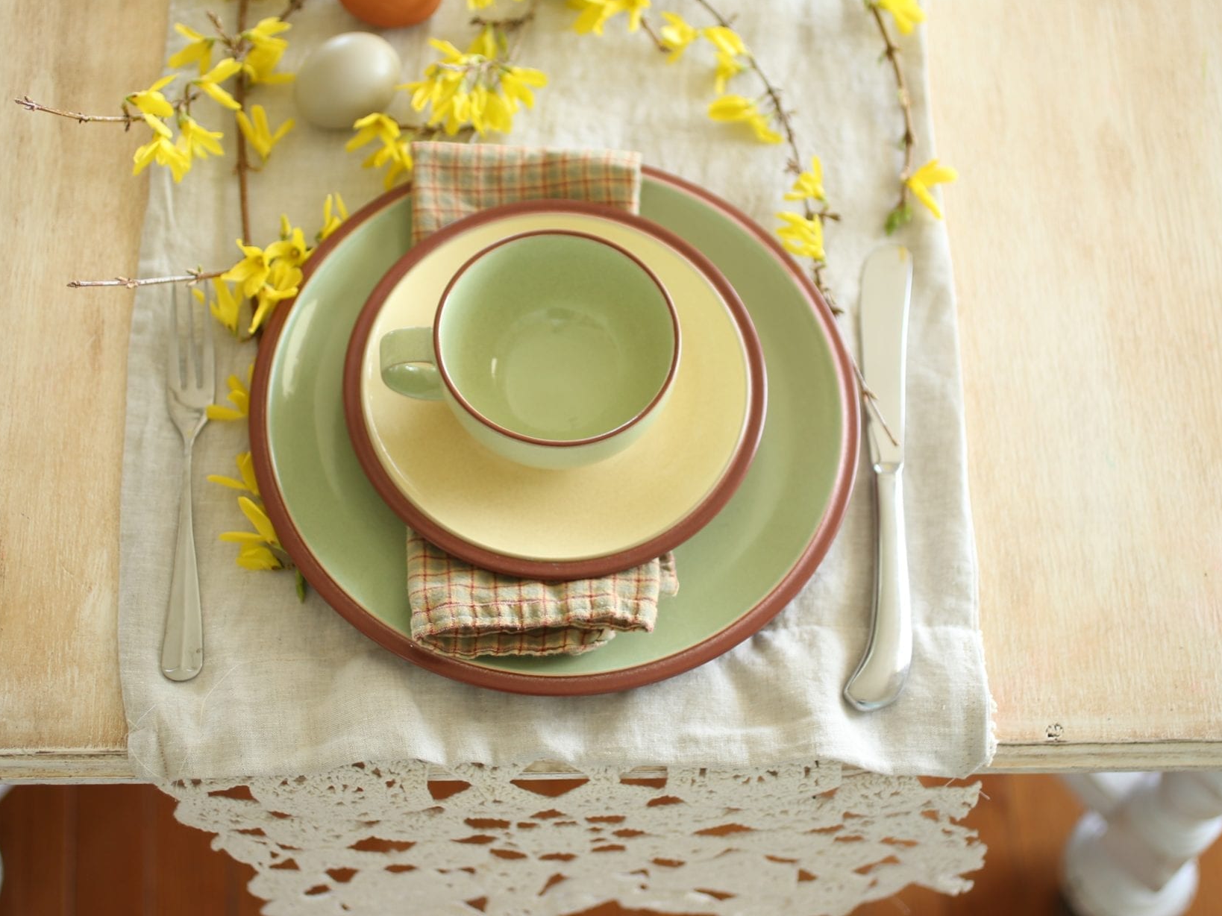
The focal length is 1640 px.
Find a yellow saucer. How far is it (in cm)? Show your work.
Pixel: (597, 490)
Edges: (371, 441), (762, 398)
Size in the image = √((762 − 371)² + (441 − 398)²) = 393 px
Actual size ≈ 17.6 cm
Distance from the camera = focal length × actual size / size in the image = 1640 × 17.6 / 393 = 73.4 cm
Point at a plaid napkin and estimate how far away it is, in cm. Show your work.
Pixel: (468, 588)
Edges: (509, 148), (528, 652)
Size in the image = √((528 − 509)² + (652 − 148)²) = 504 px
Actual size ≈ 22.2 cm
Distance from the camera = focal length × actual size / size in the image = 1640 × 22.2 / 504 = 72.2 cm
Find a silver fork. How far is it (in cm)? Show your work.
Pixel: (189, 424)
Edges: (183, 681), (186, 286)
Size in the image = √((186 − 183)² + (681 − 286)²) = 395 px
Actual size ≈ 19.0 cm
Distance from the camera = focal length × actual size / size in the image = 1640 × 19.0 / 395 = 78.9 cm
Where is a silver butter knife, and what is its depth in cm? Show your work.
Pixel: (887, 465)
Edges: (878, 709), (887, 245)
Size in the image = √((887 − 878)² + (709 − 245)²) = 464 px
Actual size ≈ 22.3 cm
Distance from the camera = focal length × actual size / size in the image = 1640 × 22.3 / 464 = 78.8 cm
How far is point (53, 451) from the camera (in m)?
0.800
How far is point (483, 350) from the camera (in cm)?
73.3
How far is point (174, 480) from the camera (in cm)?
78.8
